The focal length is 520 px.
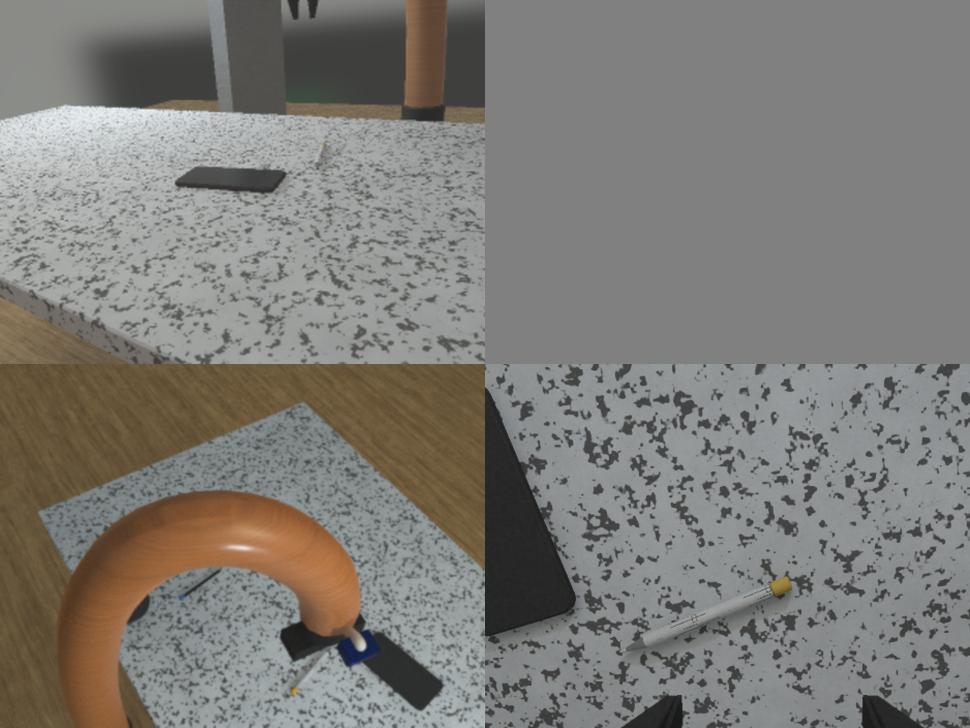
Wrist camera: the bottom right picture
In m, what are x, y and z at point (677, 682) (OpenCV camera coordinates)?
(-0.035, 0.098, 0.373)

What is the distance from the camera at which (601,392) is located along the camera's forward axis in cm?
33.7

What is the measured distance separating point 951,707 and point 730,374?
0.275 m

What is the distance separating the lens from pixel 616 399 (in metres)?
0.337

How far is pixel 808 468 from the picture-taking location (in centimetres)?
33.3

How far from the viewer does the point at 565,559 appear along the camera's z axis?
362 millimetres

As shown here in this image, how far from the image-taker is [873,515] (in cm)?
33.4

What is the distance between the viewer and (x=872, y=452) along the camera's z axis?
0.326m

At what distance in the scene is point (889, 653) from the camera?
1.157 ft

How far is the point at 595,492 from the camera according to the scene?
350 millimetres

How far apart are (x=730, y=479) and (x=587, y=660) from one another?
0.165 m

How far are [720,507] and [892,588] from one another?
129 mm

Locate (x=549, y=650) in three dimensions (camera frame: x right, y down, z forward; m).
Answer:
(-0.126, 0.074, 0.378)

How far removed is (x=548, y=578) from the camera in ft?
1.174

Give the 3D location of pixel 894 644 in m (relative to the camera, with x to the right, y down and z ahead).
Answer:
(0.117, 0.069, 0.351)
